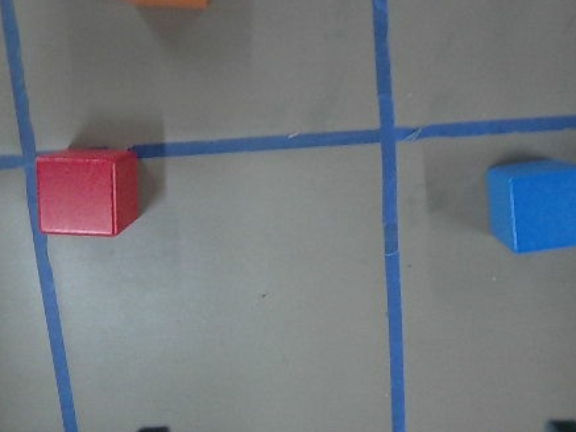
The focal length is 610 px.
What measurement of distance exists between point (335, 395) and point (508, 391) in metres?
0.129

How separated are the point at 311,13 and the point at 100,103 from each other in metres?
0.154

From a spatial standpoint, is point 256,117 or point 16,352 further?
point 16,352

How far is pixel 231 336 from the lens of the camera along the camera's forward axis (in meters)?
0.448

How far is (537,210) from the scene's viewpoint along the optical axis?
0.369m

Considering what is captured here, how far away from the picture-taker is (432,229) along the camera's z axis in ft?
1.396

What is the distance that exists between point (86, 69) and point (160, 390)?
0.236 meters

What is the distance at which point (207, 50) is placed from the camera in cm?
40.8

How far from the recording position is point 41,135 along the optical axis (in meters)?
0.424

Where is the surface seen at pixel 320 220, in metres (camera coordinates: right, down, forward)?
(0.023, 0.003, 0.428)

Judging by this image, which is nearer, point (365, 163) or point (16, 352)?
point (365, 163)

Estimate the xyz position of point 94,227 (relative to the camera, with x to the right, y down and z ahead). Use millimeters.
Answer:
(-120, 7, 383)

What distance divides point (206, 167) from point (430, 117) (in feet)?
0.516

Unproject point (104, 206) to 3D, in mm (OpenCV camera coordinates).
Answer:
(-113, -6, 380)

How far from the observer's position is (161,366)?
45.5cm

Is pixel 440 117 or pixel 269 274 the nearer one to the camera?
pixel 440 117

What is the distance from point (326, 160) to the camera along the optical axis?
0.419 meters

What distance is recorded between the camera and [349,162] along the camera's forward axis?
1.373 feet

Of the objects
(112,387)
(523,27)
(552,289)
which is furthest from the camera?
(112,387)

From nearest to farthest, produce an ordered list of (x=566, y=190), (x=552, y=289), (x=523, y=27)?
(x=566, y=190) → (x=523, y=27) → (x=552, y=289)

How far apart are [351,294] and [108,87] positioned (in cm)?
22.1

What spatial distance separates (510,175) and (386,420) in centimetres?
20.7

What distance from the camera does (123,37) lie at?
0.408 m
